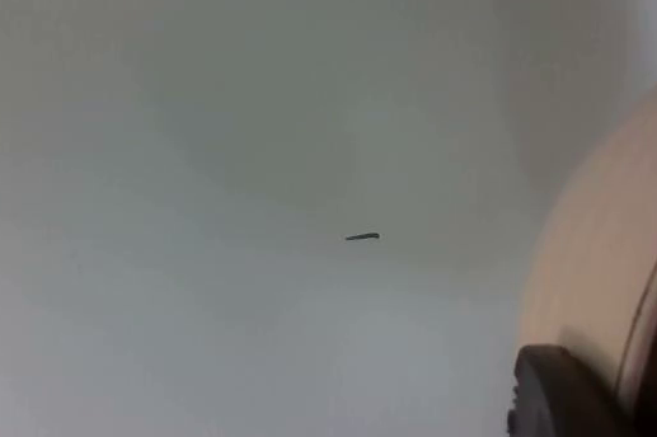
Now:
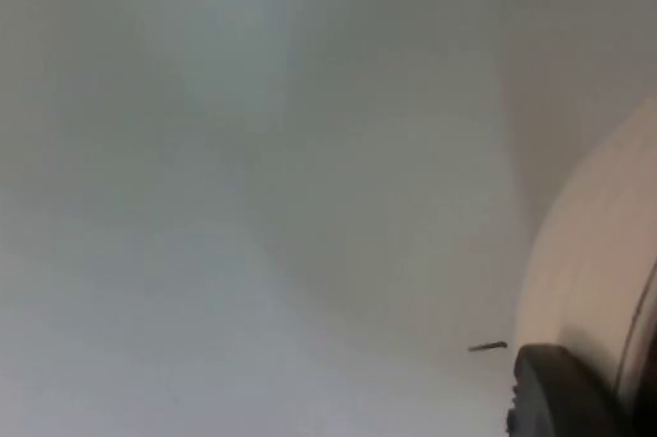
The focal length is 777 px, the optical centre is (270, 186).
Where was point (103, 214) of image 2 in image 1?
[22, 104]
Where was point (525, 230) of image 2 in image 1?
[405, 138]
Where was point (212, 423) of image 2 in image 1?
[120, 302]
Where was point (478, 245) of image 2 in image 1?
[364, 150]
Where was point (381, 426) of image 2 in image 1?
[273, 308]
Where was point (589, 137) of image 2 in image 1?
[462, 57]
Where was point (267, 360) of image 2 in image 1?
[172, 246]
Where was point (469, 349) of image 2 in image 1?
[352, 242]
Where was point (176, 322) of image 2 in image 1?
[88, 208]
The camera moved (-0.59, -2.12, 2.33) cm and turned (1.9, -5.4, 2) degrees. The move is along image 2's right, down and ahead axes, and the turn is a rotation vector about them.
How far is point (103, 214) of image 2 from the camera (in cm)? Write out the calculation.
Same point in image 1: (22, 104)
Lens distortion: small
Without the rotation = (22, 104) rotated by (-1.9, 5.4, -2) degrees = (99, 139)
Shift in y = 139 - 214 = -75 px
Pixels from centre = 139 - 186 = -47 px
Depth = (focal length × move down - pixels from centre × move ahead) / shift = (777 × (-2.12) - (-47) × 2.33) / (-75) = (-1647.24 - (-109.51)) / (-75) = -1537.73 / (-75) = 20.5 cm
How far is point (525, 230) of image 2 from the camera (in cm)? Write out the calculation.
Same point in image 1: (405, 138)
Lens distortion: small
Without the rotation = (405, 138) rotated by (-1.9, 5.4, -2) degrees = (480, 157)
Shift in y = 157 - 230 = -73 px
Pixels from centre = 157 - 186 = -29 px
Depth = (focal length × move down - pixels from centre × move ahead) / shift = (777 × (-2.12) - (-29) × 2.33) / (-73) = (-1647.24 - (-67.57)) / (-73) = -1579.67 / (-73) = 21.6 cm
